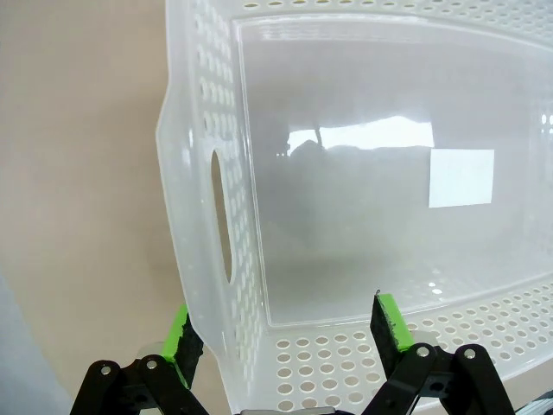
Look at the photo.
<question>Depth check: is the point at (518, 259) in front of the basket seen at (203, 173) from the camera's point of view? (yes/no)</question>
<answer>no</answer>
<question>what's the real distance the basket seen at (203, 173) to the point at (165, 401)
Answer in a sentence.</question>
<answer>In the real scene, the basket seen at (203, 173) and the point at (165, 401) are separated by 8 centimetres, point to point.</answer>
<question>please estimate depth for the point at (363, 226)
Answer in a sentence.</question>
<answer>The distance between the lens and the point at (363, 226) is 18 centimetres.</answer>
<question>Is the point at (160, 237) set back farther from the camera than the point at (165, 401)? (yes/no)</question>
<answer>yes</answer>
<question>Less than 7 centimetres from the camera: is that where the point at (155, 141) is? (yes/no)</question>
<answer>no</answer>
